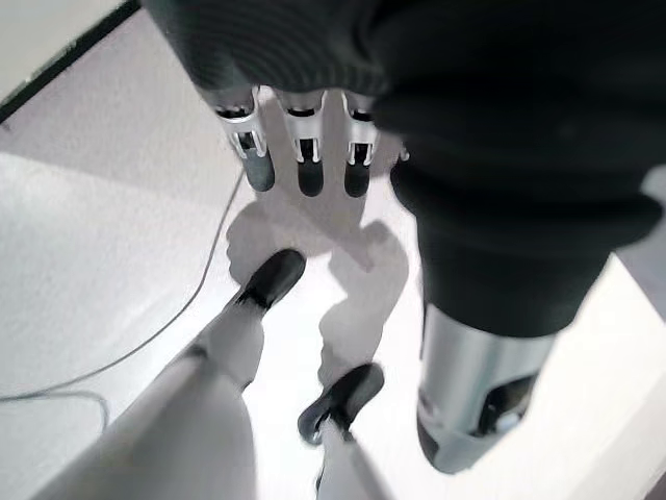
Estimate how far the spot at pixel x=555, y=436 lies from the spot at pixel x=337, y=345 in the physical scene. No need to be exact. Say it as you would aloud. five hundred seventy-four millimetres
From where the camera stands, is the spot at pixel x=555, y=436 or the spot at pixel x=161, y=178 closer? the spot at pixel x=161, y=178
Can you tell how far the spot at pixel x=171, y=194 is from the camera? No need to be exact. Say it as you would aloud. five hundred eighty-two millimetres
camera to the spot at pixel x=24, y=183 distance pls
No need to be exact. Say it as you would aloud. five hundred thirty-eight millimetres
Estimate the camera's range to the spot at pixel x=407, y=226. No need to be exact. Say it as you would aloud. six hundred sixty-four millimetres
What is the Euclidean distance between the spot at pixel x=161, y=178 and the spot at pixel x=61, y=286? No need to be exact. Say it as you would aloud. two hundred fifty-three millimetres
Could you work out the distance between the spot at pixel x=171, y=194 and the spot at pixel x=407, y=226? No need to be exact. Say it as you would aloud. four hundred fifty-nine millimetres
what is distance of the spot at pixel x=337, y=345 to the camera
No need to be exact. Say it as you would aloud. six hundred fifty-nine millimetres
